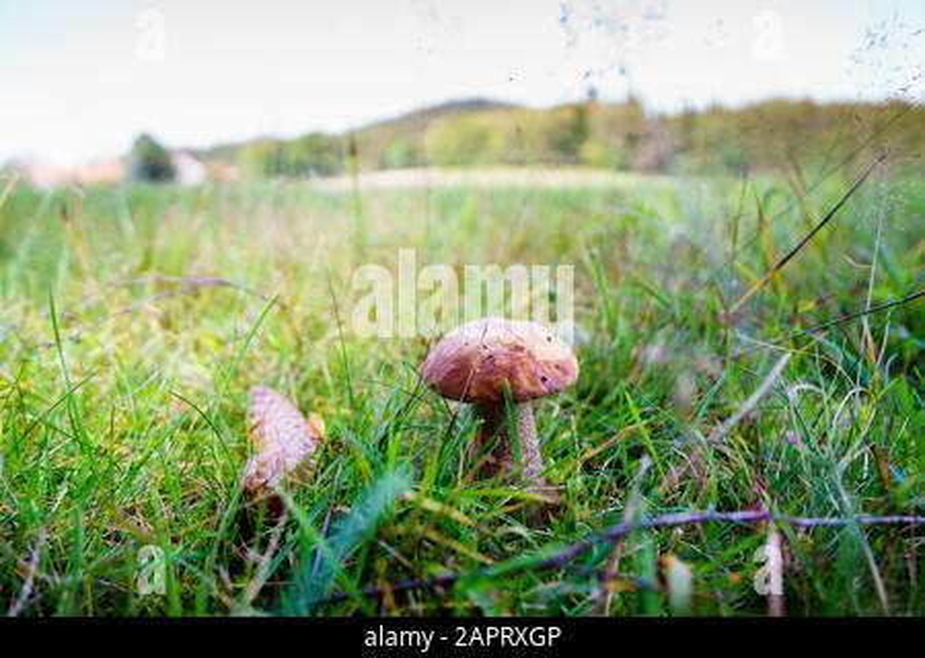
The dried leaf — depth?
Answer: approximately 0.441m
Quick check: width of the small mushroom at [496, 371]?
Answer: approximately 0.099m
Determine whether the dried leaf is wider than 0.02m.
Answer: yes
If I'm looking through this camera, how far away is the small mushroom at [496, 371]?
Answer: approximately 0.404m
